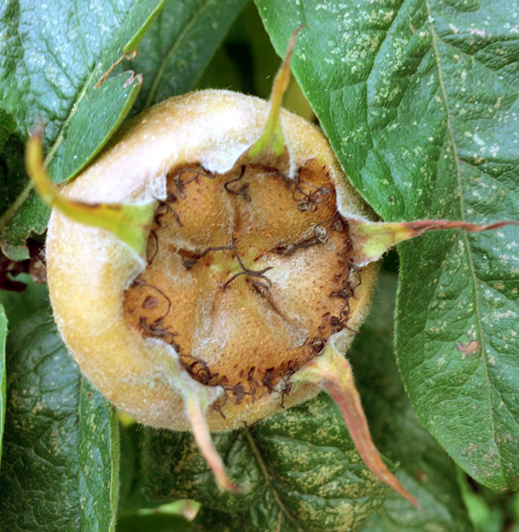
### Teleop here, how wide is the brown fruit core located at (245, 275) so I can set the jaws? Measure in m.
0.024m.

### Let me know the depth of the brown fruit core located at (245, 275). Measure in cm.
9.0cm.

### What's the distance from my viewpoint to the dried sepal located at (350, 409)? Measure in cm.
8.0cm.

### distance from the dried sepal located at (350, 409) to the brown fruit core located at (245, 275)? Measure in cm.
1.8cm.

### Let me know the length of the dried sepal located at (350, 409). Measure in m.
0.016m.

